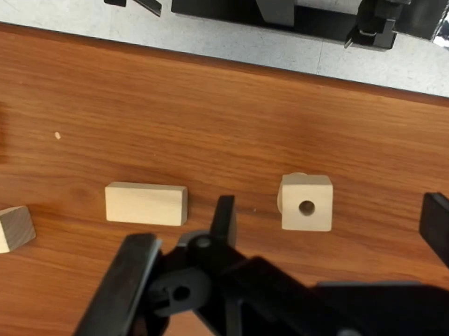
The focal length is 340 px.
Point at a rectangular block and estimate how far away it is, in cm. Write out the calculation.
Pixel: (142, 203)
Opposite edges: (106, 201), (186, 206)
Span in the image = sqrt((186 - 106)^2 + (206 - 201)^2) = 80 px
Real span: about 6.2 cm
Distance from the camera = focal length * real span / span in the image = 340 * 6.2 / 80 = 26.4 cm
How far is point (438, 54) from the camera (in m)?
0.951
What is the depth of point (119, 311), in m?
0.083
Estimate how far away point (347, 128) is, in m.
0.253
